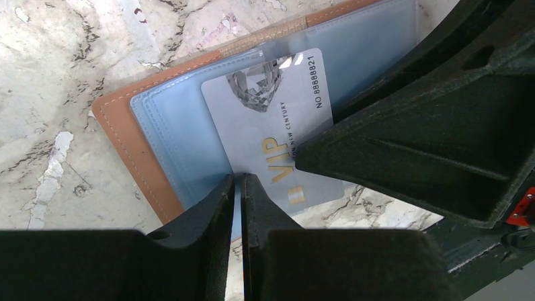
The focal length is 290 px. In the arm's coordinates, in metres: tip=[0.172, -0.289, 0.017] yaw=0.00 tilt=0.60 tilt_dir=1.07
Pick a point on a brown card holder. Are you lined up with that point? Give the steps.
Brown card holder: at (110, 106)
Spot straight below the gripper: (234, 172)
Gap right in the image ≈ -0.054 m
Gap up in the image ≈ 0.041 m
Image right, in the arm's axes = (cos(yaw), sin(yaw)) = (cos(0.00), sin(0.00)) = (1.000, 0.000)
Image up, in the arm's axes = (-sin(yaw), cos(yaw)) = (0.000, 1.000)
Move = gap right * image right + gap up * image up = -0.054 * (1.000, 0.000) + 0.041 * (0.000, 1.000) = (-0.054, 0.041) m
Target = tip + move = (0.172, -0.289) + (-0.054, 0.041) = (0.118, -0.248) m
Length of the move = sqrt((-0.054)^2 + 0.041^2) = 0.068 m
Lined up (within 0.02 m)? 0.068 >= 0.02, so no
